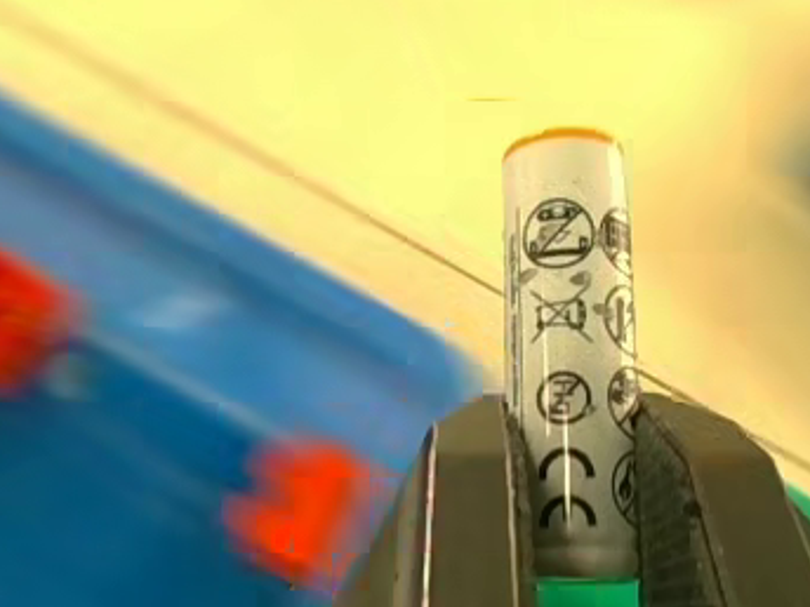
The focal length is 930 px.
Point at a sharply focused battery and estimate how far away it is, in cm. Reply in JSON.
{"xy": [566, 347], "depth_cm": 9.9}
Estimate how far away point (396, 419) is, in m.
0.211
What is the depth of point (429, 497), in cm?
7.4
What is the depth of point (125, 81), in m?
0.306
